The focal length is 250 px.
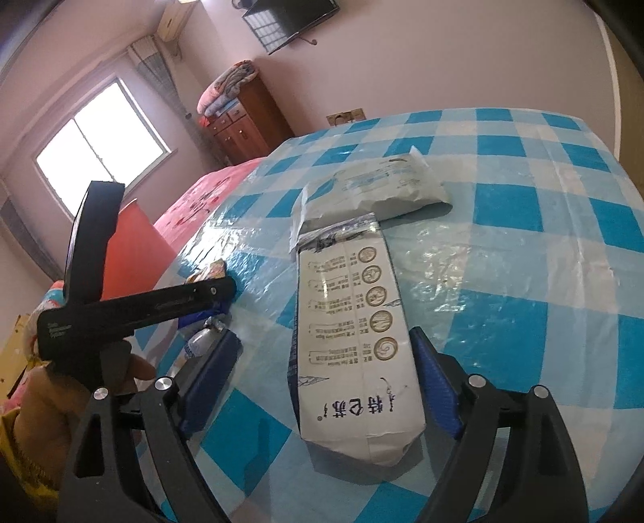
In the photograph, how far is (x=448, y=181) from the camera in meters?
0.191

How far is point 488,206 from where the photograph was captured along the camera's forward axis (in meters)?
0.154

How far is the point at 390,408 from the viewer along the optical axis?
0.080 metres

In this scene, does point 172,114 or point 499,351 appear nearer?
point 499,351

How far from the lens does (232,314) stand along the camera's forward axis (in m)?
0.199

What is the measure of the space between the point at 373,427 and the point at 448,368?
0.035 m

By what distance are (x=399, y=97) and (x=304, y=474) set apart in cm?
160.8

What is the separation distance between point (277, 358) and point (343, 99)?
175.5cm

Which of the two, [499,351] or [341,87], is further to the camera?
[341,87]

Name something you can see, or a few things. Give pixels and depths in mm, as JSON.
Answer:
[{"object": "grey-white mailer bag", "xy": [374, 189], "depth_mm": 192}, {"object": "white milk carton", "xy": [354, 342], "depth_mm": 105}, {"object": "tissue pack", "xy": [209, 272], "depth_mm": 236}]

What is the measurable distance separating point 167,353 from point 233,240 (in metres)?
0.154

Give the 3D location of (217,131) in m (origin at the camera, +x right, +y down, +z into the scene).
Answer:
(-1.104, -1.403, 2.122)

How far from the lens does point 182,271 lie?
304 mm

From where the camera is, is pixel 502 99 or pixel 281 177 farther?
pixel 502 99

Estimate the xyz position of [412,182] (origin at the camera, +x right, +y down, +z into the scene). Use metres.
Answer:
(0.071, -0.068, 0.183)

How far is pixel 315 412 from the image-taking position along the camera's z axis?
87 millimetres

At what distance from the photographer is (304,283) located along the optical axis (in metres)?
0.140

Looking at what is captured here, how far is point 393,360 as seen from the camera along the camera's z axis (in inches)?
3.67
